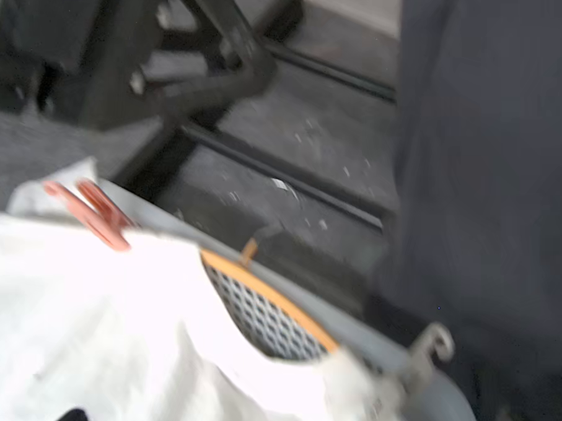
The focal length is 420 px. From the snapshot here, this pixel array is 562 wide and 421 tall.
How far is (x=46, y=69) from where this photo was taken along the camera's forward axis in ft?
0.383

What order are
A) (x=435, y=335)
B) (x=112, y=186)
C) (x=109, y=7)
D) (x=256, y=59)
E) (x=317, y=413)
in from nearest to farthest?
(x=109, y=7)
(x=256, y=59)
(x=435, y=335)
(x=317, y=413)
(x=112, y=186)

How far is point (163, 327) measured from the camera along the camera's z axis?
0.973 feet

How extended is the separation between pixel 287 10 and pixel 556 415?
513 millimetres

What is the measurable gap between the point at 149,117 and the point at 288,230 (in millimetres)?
292

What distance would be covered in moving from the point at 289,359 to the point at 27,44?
0.820 feet

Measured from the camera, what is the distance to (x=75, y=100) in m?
0.122

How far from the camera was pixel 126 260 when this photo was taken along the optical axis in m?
0.298

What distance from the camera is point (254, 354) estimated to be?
11.70 inches

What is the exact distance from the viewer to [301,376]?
0.274 m

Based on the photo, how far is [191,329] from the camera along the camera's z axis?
0.299 m

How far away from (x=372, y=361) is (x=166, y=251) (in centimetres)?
15.0

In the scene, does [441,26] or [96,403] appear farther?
[441,26]

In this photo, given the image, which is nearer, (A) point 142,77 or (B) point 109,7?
(B) point 109,7

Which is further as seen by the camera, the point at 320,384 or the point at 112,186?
the point at 112,186

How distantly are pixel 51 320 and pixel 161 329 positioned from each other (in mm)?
70

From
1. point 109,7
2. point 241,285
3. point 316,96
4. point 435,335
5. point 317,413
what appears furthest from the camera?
point 316,96

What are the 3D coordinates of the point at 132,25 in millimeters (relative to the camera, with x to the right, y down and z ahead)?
(-41, -48, 116)

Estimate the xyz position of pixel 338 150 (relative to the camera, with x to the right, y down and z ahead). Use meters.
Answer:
(0.067, -0.065, 0.474)

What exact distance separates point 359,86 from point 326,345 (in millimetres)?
331

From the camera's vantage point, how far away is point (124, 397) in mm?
271

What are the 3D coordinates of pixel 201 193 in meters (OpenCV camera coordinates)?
(-0.087, -0.018, 0.459)

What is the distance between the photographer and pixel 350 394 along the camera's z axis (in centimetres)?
24.5
